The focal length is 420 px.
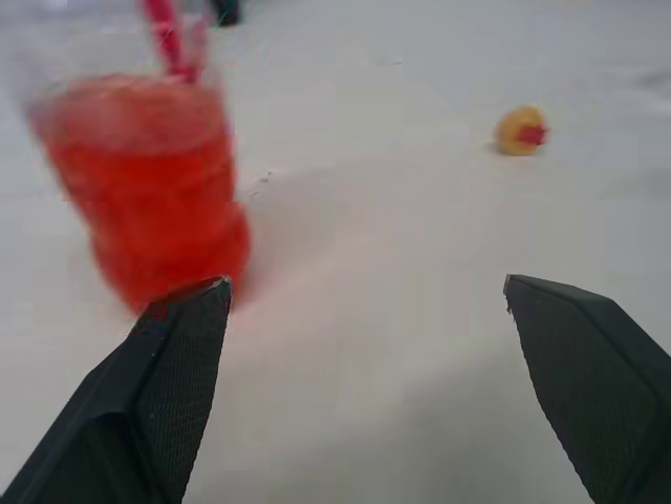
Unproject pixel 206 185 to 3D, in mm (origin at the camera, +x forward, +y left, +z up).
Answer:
(146, 45, 25)

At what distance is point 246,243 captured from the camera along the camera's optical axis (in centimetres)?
18.7

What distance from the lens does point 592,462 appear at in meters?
0.070

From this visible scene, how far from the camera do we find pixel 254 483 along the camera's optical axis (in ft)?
0.336

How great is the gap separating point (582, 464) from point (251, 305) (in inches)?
5.26

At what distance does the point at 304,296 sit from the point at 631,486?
136mm

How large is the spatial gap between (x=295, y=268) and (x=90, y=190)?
0.299ft

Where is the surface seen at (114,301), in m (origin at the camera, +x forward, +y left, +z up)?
(0.176, 0.094, -0.021)

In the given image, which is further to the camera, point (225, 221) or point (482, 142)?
point (482, 142)

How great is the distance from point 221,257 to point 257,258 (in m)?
0.033

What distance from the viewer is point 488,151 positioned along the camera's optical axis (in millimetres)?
280

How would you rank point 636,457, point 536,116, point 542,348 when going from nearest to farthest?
point 636,457, point 542,348, point 536,116

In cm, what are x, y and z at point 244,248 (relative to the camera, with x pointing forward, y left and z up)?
(18.4, 3.9, 0.3)

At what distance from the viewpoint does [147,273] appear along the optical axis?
0.155m

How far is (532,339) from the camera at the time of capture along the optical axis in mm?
90

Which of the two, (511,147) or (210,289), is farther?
(511,147)

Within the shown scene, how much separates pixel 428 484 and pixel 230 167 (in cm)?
13.1

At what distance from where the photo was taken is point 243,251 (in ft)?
0.598

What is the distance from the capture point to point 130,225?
0.142m

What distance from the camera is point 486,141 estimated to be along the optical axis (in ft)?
0.952

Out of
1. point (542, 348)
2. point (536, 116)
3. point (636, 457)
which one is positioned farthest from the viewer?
point (536, 116)

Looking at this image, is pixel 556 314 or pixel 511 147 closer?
pixel 556 314
